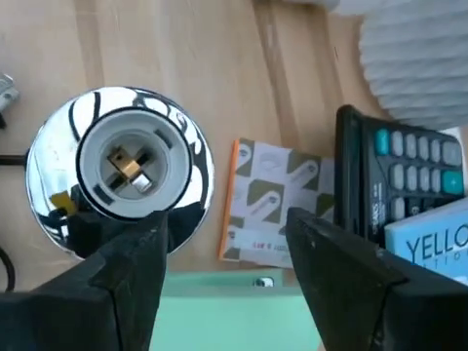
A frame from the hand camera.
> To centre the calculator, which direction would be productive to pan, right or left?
right
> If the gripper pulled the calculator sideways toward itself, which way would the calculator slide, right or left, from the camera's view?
left
